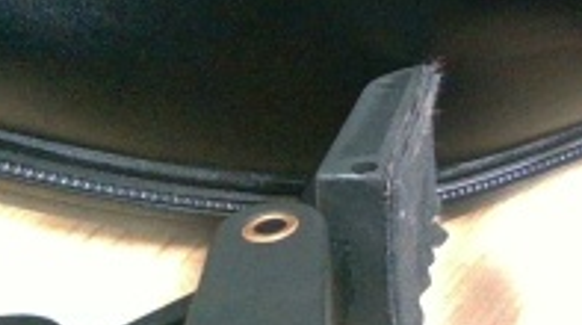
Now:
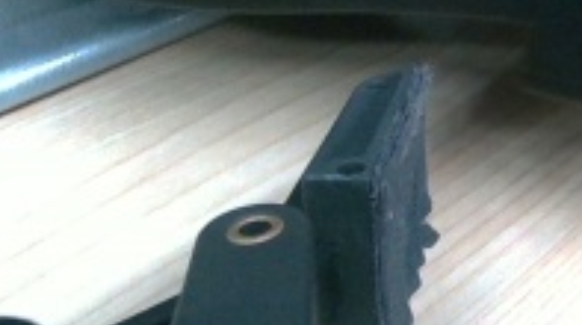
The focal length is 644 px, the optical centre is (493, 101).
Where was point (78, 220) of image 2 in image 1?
out of view
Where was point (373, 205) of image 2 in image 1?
on the gripper
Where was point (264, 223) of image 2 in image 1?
on the gripper
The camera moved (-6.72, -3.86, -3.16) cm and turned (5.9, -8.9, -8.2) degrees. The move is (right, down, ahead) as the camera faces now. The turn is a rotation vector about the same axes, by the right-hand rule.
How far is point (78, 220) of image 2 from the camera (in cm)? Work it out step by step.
Same point in image 1: out of view, so can't triangulate
Depth by eye ≈ 15.2 cm
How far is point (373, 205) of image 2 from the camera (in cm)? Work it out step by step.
Same point in image 1: it moves with the camera, so can't triangulate
Depth by eye ≈ 7.2 cm
